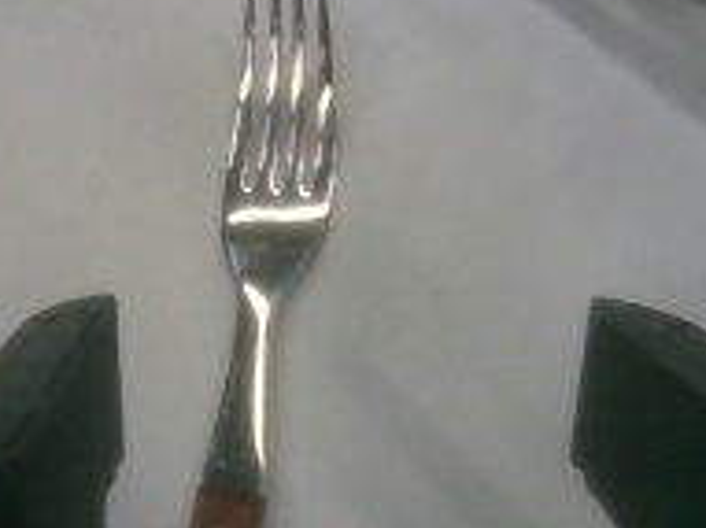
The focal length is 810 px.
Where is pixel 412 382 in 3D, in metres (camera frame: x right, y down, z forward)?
(0.012, 0.024, 0.165)

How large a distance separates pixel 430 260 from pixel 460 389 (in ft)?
0.092

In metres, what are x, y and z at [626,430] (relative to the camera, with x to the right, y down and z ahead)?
(0.030, 0.019, 0.093)

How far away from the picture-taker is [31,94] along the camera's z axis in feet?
0.630

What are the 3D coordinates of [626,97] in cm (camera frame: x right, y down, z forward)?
(5.8, -3.6, 18.1)

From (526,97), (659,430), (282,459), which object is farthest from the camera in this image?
(526,97)

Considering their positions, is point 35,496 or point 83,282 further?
point 83,282

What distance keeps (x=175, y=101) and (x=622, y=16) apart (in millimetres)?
103

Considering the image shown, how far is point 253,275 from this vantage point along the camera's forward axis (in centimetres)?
17.2

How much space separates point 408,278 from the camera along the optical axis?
17.2cm

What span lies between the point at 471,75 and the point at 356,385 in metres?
0.075

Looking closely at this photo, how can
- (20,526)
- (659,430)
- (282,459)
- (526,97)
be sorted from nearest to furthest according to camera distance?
(20,526), (659,430), (282,459), (526,97)

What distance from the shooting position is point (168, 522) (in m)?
0.159

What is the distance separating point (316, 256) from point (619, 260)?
62 mm

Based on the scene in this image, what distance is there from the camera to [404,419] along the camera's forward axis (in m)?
0.163

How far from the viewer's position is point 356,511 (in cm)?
15.8

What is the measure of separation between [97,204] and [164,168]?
18 millimetres

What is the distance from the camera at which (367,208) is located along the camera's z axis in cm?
17.7

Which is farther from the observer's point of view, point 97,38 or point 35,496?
point 97,38

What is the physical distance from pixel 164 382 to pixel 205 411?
0.036 feet

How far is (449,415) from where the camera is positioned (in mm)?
163

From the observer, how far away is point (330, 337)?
0.169 metres
